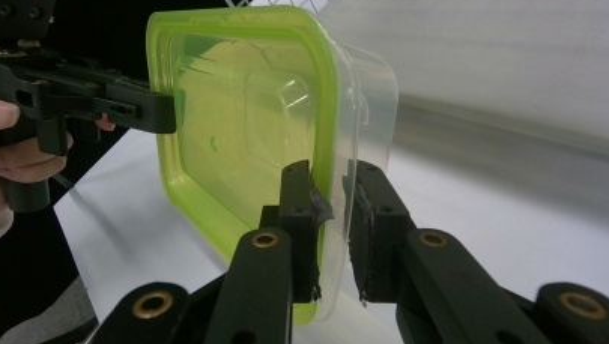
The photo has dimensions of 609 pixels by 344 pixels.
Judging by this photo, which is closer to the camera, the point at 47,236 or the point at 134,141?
the point at 134,141

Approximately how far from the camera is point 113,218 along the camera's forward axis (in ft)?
1.22

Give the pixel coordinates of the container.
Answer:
(247, 117)

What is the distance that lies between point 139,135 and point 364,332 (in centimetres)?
40.1

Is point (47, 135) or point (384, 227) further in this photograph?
point (47, 135)

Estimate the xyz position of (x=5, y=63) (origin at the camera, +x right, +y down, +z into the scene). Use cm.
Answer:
(-16.0, -5.8, 17.2)

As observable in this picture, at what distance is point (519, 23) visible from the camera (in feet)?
0.83

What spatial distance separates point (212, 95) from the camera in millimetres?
180

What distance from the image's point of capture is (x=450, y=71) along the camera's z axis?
0.853 feet

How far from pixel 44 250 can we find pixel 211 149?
1364mm

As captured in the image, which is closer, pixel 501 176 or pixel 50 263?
pixel 501 176

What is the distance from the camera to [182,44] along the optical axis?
179mm

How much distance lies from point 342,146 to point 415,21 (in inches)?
11.05

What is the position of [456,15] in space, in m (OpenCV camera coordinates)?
(0.135, -0.140, 0.290)

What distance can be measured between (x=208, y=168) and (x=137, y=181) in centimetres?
24.0

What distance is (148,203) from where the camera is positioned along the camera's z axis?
1.181 ft

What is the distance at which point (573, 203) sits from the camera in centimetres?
18.4

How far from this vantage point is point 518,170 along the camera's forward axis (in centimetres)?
20.8
